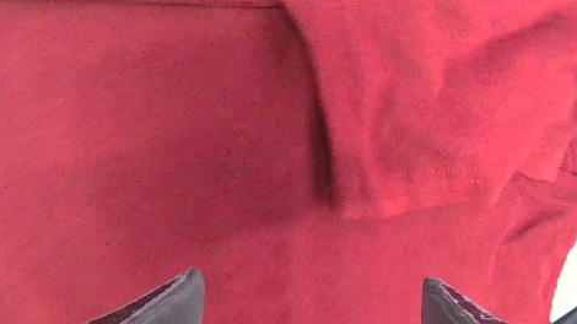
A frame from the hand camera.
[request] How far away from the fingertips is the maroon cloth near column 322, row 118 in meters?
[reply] About 0.098m from the maroon cloth.
